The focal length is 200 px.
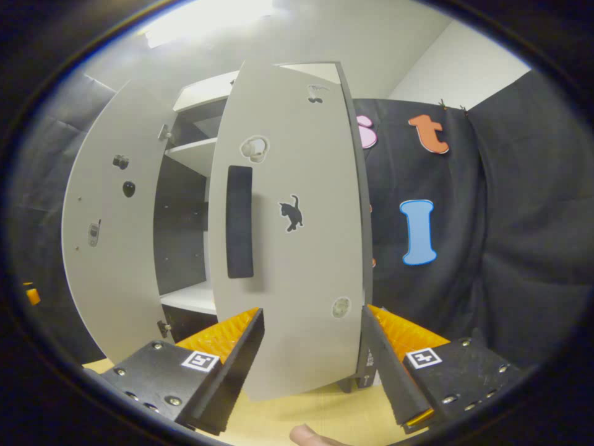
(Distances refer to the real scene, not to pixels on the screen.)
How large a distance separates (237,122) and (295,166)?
0.124 m

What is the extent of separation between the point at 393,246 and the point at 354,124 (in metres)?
0.607

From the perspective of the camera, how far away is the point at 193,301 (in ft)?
1.381

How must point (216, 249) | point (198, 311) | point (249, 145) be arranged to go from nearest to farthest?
1. point (216, 249)
2. point (249, 145)
3. point (198, 311)

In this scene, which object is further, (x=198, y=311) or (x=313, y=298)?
(x=198, y=311)

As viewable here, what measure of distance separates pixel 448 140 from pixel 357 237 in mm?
943

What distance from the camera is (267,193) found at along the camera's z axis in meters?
0.277

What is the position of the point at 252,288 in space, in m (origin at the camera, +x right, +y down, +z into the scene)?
(-0.062, 0.101, 0.250)

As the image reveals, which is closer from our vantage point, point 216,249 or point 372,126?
point 216,249

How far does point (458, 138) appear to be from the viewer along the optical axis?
0.714m

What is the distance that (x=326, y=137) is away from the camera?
1.111ft

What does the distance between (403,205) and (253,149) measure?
0.724m

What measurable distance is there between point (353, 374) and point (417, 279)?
60.4 cm

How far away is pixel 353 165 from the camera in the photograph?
1.161 feet

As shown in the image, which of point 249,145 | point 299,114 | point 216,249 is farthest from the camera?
point 299,114

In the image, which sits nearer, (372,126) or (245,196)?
(245,196)

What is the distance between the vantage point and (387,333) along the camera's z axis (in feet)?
0.309

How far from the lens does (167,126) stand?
0.414 meters

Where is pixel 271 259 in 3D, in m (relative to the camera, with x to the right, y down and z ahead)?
(-0.036, 0.057, 0.269)

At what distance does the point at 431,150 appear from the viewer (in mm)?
754

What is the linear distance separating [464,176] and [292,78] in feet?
3.020

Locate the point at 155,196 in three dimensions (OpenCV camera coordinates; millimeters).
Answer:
(-372, -80, 421)

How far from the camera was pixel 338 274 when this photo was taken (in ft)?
1.031
